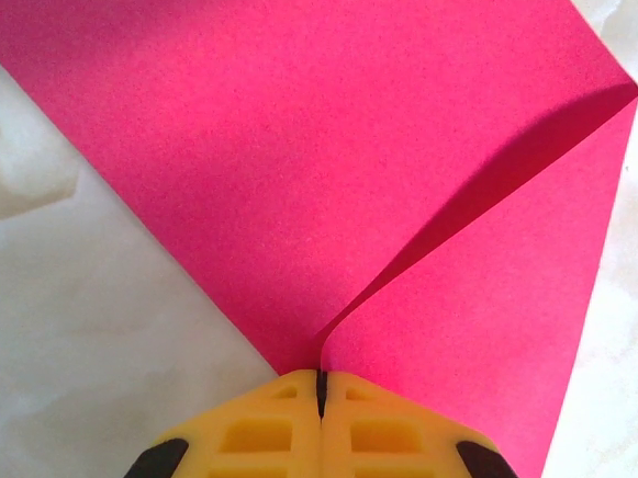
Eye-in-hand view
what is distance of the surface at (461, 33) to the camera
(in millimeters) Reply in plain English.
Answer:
Relative to the camera, the surface at (461, 33) sits at a depth of 89 millimeters.
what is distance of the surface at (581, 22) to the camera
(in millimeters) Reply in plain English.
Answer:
Relative to the camera, the surface at (581, 22) sits at a depth of 96 millimeters.
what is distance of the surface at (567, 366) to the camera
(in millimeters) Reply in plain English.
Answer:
Relative to the camera, the surface at (567, 366) sits at a depth of 110 millimeters.
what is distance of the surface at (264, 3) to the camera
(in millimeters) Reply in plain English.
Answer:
Relative to the camera, the surface at (264, 3) sits at a depth of 79 millimeters.
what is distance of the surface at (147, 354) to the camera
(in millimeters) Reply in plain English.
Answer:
Relative to the camera, the surface at (147, 354) sits at a depth of 85 millimeters.
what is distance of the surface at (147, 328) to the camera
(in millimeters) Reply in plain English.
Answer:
Relative to the camera, the surface at (147, 328) sits at a depth of 85 millimeters.
